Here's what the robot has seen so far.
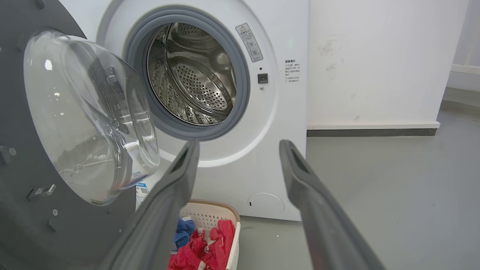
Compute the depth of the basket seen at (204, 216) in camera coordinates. about 62.0 cm
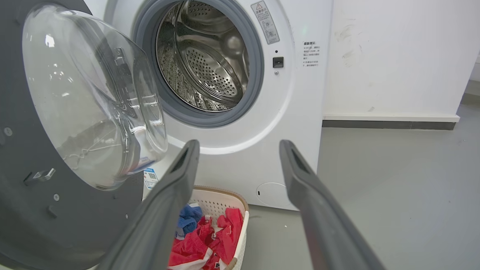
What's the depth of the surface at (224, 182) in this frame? about 64.9 cm
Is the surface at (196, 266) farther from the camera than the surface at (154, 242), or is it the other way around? the surface at (196, 266)
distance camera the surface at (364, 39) about 85.4 cm
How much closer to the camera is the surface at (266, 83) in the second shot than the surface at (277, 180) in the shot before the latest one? 11.0 cm
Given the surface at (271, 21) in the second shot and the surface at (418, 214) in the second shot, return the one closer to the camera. the surface at (271, 21) in the second shot
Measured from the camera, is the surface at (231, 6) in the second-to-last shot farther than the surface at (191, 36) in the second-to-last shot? no
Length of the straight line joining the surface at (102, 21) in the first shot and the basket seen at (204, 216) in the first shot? about 58.6 cm
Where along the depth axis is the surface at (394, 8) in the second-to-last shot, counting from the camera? about 79.7 cm
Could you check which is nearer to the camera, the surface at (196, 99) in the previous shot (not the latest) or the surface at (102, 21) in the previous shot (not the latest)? the surface at (102, 21) in the previous shot (not the latest)
